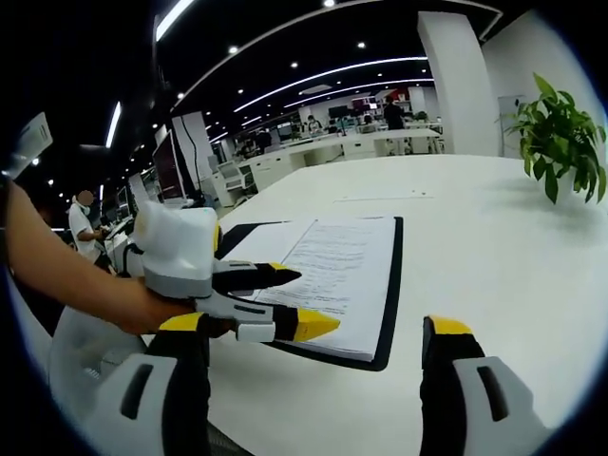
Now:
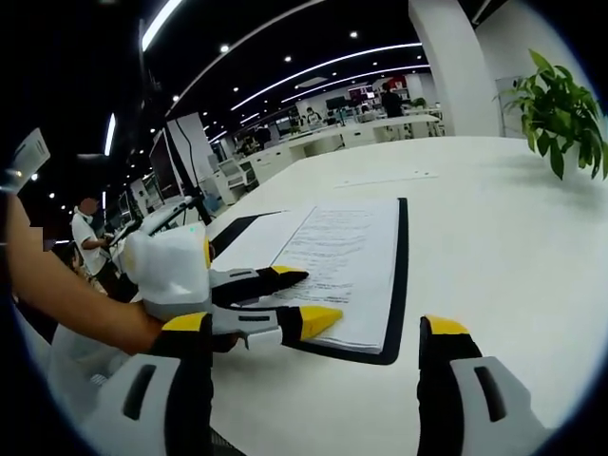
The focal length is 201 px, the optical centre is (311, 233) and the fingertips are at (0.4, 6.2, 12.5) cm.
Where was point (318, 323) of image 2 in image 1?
[314, 327]
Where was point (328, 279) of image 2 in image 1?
[326, 292]
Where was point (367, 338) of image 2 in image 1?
[360, 346]
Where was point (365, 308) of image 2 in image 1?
[359, 319]
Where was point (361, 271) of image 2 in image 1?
[357, 286]
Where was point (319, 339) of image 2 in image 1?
[315, 345]
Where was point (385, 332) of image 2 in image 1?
[377, 341]
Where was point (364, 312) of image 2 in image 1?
[358, 323]
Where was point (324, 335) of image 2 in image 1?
[319, 341]
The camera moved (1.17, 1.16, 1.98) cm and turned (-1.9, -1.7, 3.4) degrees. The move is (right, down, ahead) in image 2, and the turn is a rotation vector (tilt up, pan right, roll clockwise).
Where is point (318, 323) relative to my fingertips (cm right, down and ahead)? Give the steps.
In image 1: (314, 327)
Lens distortion: small
With the camera's turn undone = (314, 327) rotated by (1.9, 1.7, -3.4) degrees = (325, 319)
Disparity in x = 325 − 318 = 7 px, too small to triangulate
Depth ≈ 17.2 cm
Right of the camera ≈ 0.6 cm
Down from the camera ≈ 8.3 cm
Offset = (right, down, depth) − fingertips = (0.6, 8.3, 17.2) − (0.4, 6.2, 12.5) = (0.2, 2.1, 4.7) cm
Between the fingers? no
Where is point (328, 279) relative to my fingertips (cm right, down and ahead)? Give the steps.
In image 1: (326, 292)
Lens distortion: small
With the camera's turn undone = (326, 292) rotated by (1.9, 1.7, -3.4) degrees = (335, 284)
Disparity in x = 335 − 328 = 7 px, too small to triangulate
Depth ≈ 24.2 cm
Right of the camera ≈ 2.0 cm
Down from the camera ≈ 5.7 cm
Offset = (right, down, depth) − fingertips = (2.0, 5.7, 24.2) − (0.4, 6.2, 12.5) = (1.6, -0.5, 11.7) cm
Between the fingers? no
